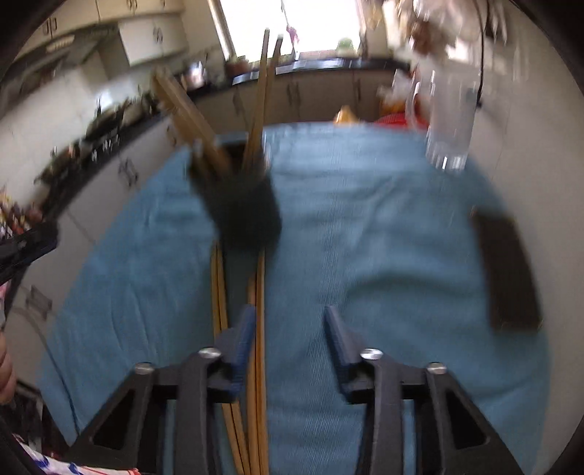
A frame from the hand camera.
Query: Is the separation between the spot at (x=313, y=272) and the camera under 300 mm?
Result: Yes.
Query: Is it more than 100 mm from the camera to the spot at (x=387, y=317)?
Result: Yes.
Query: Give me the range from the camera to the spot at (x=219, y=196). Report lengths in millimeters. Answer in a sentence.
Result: The camera is 180 mm from the spot at (x=219, y=196).
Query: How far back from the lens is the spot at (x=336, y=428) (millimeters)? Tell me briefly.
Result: Roughly 123 mm.
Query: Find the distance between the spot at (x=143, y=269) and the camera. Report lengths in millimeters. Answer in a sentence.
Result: It's 261 mm away.
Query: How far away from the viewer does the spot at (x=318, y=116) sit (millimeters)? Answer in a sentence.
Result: It's roughly 1217 mm from the lens.
